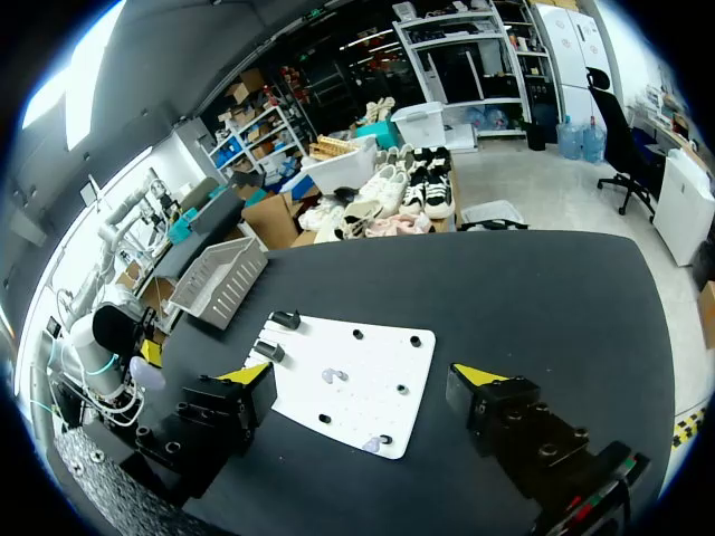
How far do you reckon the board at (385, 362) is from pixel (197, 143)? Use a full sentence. As the crow flies, the board at (385, 362) to pixel (197, 143) is 558.1 cm.
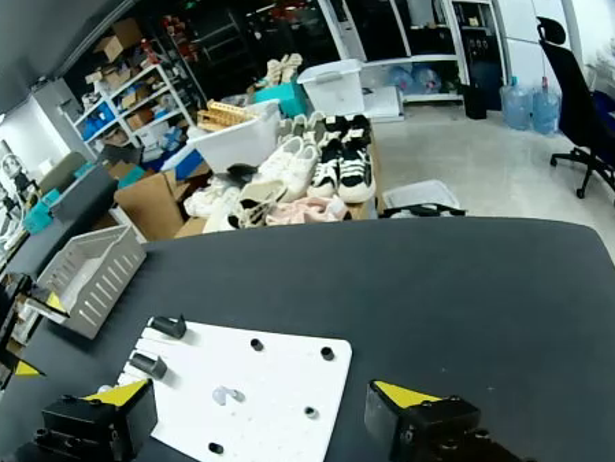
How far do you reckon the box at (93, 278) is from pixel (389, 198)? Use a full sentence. As the crow flies, the box at (93, 278) to pixel (389, 198) is 152.0 cm.
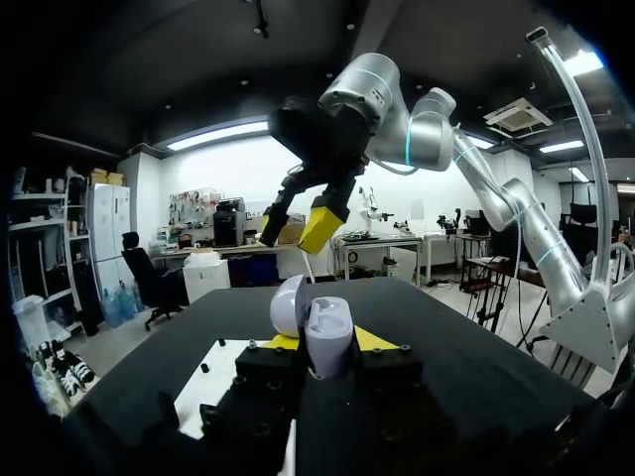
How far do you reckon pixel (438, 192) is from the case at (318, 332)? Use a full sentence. As the crow flies, pixel (438, 192) to the case at (318, 332) is 372.2 cm.
